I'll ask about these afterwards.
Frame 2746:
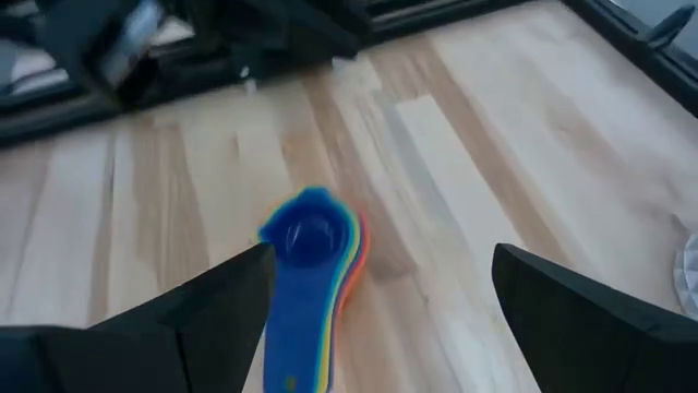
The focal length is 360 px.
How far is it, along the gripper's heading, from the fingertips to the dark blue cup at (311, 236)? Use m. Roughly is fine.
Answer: around 0.12 metres
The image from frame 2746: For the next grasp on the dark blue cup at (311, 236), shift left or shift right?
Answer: left
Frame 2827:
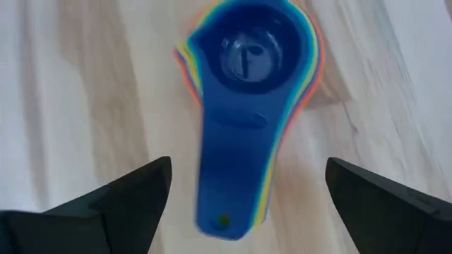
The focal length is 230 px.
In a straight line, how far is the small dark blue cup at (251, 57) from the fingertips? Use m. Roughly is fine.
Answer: around 0.06 metres
